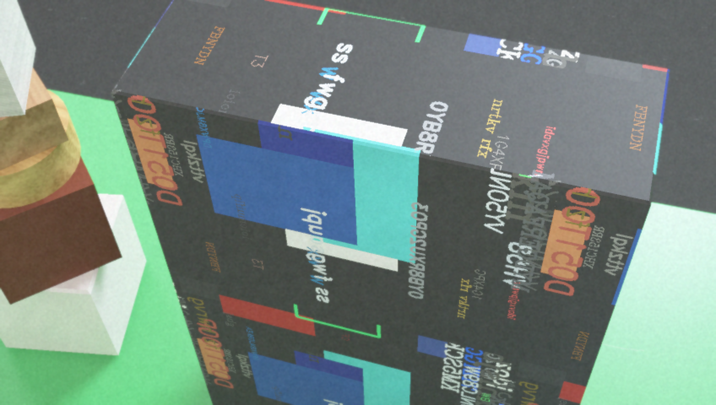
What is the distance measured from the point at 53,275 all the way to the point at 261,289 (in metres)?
0.128

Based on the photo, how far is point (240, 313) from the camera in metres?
0.373

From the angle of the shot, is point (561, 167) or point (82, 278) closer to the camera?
point (561, 167)

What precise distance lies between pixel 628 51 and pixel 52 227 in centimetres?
128.8

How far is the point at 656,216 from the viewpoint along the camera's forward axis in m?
0.526

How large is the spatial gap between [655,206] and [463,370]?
0.750 feet

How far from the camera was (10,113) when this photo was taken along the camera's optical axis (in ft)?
1.189

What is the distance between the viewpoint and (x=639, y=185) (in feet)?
0.846

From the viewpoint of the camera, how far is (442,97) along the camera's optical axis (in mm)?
282

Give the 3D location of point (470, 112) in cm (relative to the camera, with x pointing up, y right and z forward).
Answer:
(2.7, 3.4, 27.7)

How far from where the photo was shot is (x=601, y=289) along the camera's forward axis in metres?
0.290

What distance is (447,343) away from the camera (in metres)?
0.343

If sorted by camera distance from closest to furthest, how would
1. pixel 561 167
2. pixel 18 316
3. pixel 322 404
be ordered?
pixel 561 167
pixel 322 404
pixel 18 316

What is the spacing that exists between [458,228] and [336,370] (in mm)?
124

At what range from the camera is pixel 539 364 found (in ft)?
1.099

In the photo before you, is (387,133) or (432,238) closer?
(387,133)

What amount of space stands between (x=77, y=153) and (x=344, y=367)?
151 mm

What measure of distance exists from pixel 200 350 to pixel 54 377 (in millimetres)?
107

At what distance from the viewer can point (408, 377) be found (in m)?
0.372

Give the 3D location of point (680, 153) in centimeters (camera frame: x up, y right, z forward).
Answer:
(7.3, 48.4, 137.7)

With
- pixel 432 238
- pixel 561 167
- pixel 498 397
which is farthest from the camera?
pixel 498 397

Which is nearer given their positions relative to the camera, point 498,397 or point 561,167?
point 561,167

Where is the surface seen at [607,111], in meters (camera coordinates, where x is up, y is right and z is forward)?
(0.027, 0.075, 0.276)
